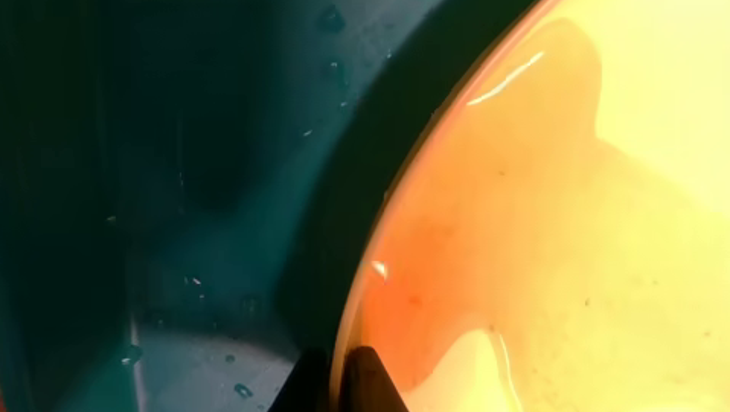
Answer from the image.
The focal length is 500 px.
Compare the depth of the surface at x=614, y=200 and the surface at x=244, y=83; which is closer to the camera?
surface at x=244, y=83
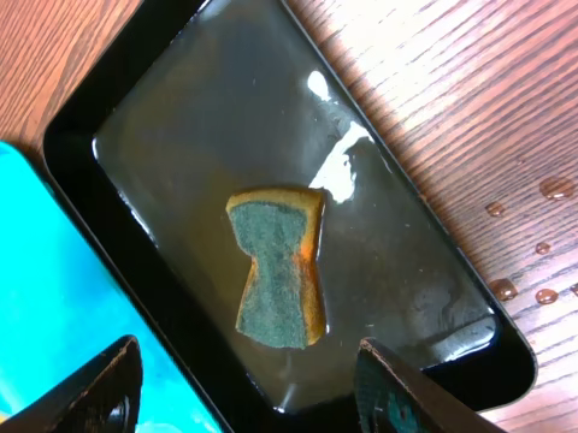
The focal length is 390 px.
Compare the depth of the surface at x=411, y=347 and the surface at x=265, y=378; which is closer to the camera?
surface at x=411, y=347
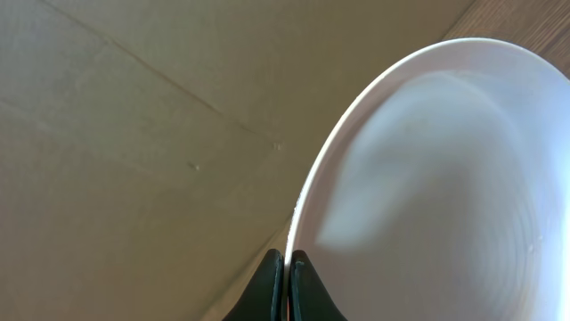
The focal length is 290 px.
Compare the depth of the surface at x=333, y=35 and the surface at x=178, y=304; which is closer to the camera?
surface at x=333, y=35
